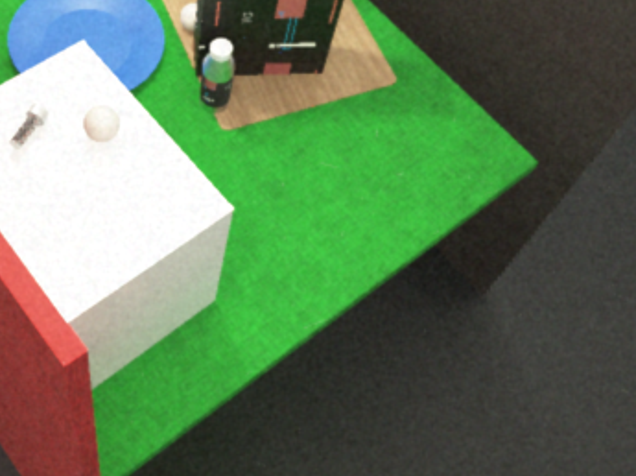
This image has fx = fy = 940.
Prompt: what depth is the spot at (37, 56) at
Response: about 138cm

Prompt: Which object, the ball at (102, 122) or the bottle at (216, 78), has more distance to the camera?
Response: the bottle

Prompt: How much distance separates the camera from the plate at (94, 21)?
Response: about 143cm

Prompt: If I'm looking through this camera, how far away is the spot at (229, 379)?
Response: about 121cm

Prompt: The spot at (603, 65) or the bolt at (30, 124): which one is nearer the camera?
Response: the bolt at (30, 124)

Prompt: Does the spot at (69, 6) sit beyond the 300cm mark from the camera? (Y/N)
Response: N

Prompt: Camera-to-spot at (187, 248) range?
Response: about 103cm

